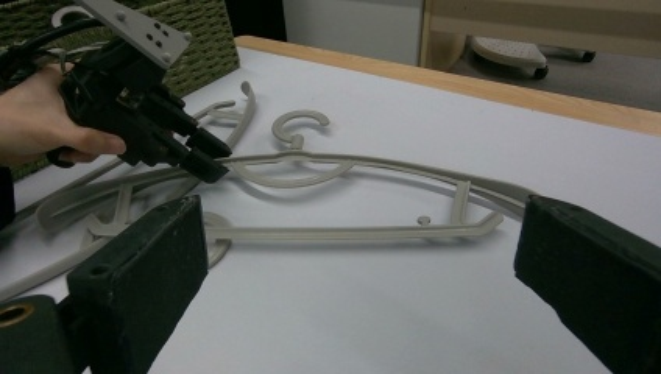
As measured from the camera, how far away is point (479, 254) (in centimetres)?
24.7

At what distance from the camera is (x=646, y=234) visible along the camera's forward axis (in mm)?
247

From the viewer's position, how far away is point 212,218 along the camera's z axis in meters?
0.295

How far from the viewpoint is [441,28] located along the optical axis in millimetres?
1405

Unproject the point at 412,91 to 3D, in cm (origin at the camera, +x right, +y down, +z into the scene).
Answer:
(10.7, -12.4, 44.0)

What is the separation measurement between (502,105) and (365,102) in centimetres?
16.2

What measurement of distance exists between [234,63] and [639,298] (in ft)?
1.852

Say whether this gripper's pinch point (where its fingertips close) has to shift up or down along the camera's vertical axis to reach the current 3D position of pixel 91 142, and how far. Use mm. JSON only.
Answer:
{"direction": "up", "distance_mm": 40}

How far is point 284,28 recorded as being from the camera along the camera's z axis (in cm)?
153.7

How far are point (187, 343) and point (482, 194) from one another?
24.5 centimetres

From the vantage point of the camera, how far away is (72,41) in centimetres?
36.8

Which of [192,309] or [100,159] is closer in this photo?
[192,309]

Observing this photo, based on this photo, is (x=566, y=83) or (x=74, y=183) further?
(x=566, y=83)

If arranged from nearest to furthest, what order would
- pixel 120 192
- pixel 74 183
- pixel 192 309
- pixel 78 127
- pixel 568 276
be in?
1. pixel 568 276
2. pixel 192 309
3. pixel 78 127
4. pixel 120 192
5. pixel 74 183

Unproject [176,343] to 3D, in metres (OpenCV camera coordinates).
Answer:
(-0.098, 0.101, 0.217)

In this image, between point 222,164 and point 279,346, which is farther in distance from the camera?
point 222,164

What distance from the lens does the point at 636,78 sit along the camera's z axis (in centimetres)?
155.6

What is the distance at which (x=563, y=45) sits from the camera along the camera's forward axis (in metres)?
1.188

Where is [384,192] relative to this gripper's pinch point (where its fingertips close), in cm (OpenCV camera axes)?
(4.0, -0.1, 19.3)

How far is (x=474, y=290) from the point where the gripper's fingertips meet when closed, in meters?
0.158

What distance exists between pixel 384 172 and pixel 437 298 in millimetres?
136

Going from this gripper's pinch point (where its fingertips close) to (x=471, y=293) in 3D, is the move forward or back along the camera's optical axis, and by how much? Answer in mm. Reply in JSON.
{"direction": "forward", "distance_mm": 113}

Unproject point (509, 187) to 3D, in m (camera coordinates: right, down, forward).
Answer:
(0.141, 0.001, 0.267)

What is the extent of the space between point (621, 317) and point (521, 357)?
15.4cm

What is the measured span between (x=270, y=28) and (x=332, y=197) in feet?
4.732

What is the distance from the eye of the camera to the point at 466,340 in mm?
203

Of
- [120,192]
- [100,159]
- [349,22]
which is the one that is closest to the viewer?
[120,192]
